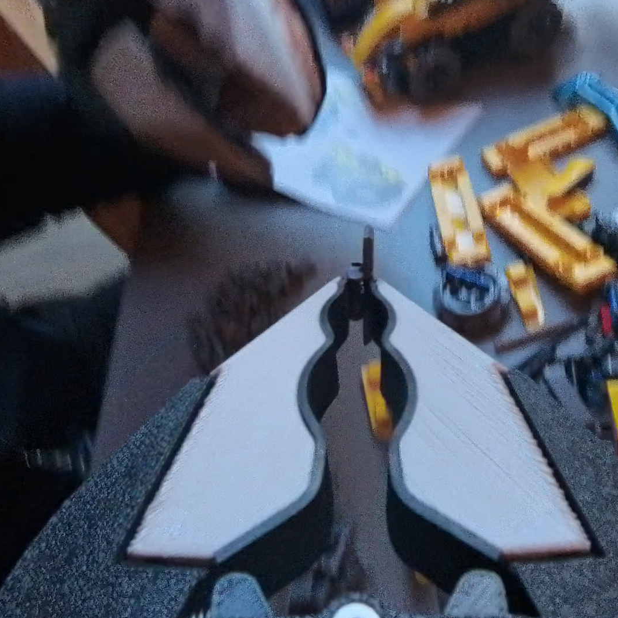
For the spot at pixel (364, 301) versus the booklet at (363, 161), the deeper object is the booklet at (363, 161).
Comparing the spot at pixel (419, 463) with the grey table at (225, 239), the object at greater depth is the grey table at (225, 239).
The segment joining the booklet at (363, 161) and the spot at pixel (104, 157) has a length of 21.0 cm.
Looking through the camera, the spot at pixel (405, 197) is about 31.2 cm away.
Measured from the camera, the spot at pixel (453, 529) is 6.3 cm away.
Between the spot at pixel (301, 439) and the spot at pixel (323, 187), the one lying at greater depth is the spot at pixel (323, 187).
